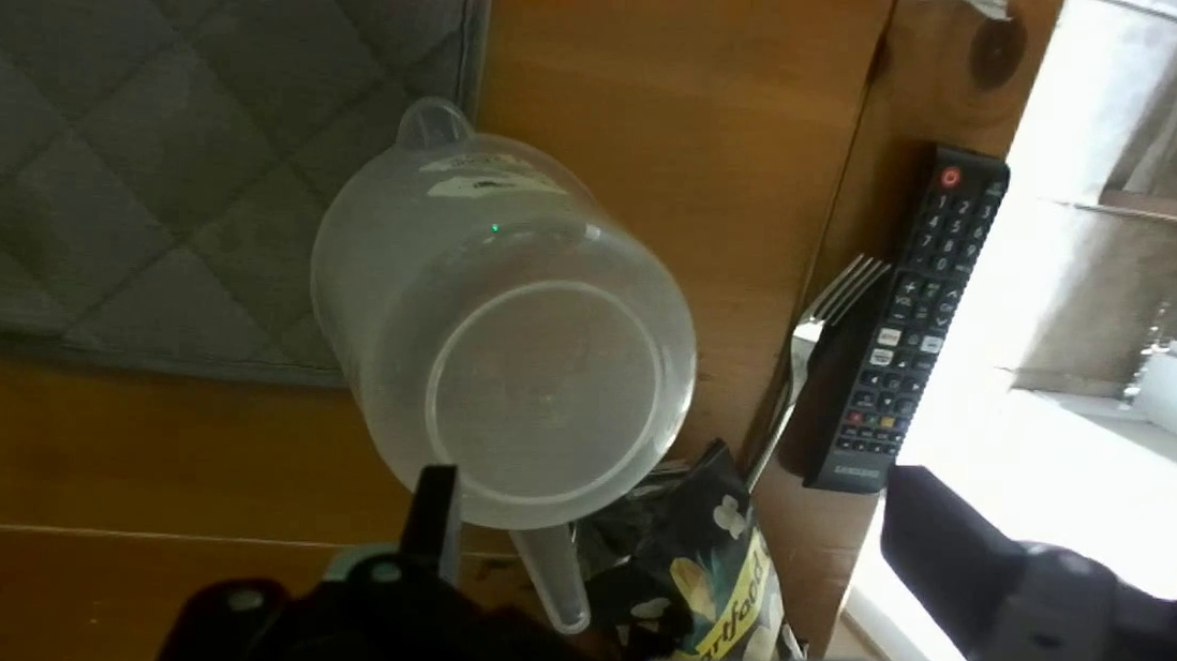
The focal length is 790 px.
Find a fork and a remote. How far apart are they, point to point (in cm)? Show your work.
Fork: at (824, 312), depth ≈ 37.6 cm
Remote: at (967, 183), depth ≈ 34.6 cm
Gap across the image ≈ 7.4 cm
Depth gap = 37.6 - 34.6 = 3.0 cm
Straight-line distance = √(gap across the image² + depth gap²) = √(7.4² + 3.0²) = 8.0 cm
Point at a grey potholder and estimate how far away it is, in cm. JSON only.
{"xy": [143, 132], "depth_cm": 29.6}
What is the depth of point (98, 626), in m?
0.378
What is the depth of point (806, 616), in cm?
45.1
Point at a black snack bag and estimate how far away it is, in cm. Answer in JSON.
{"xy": [686, 601], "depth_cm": 32.3}
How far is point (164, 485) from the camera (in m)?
0.358
